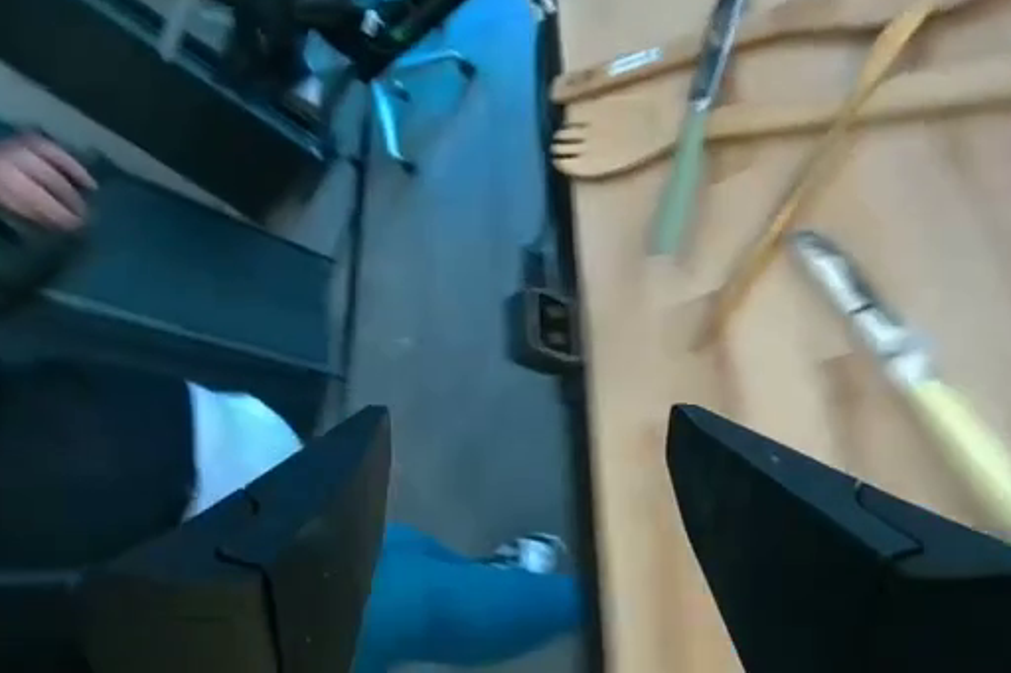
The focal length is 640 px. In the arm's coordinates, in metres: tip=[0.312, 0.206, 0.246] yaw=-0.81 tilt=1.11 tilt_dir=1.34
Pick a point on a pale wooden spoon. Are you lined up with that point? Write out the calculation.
Pale wooden spoon: at (609, 143)
Spot straight below the gripper: (955, 557)
Error right in the image ≈ -0.124 m
Error up in the image ≈ 0.298 m
Image right, in the arm's axes = (cos(yaw), sin(yaw)) = (cos(-0.81), sin(-0.81)) = (0.689, -0.724)
Image up, in the arm's axes = (-sin(yaw), cos(yaw)) = (0.724, 0.689)
Move = error right * image right + error up * image up = -0.124 * (0.689, -0.724) + 0.298 * (0.724, 0.689) = (0.130, 0.295) m
Goal = tip + move = (0.312, 0.206) + (0.130, 0.295) = (0.442, 0.501) m
Length of the move = sqrt(0.130^2 + 0.295^2) = 0.322 m
Lined up (within 0.02 m)? 0.322 >= 0.02, so no
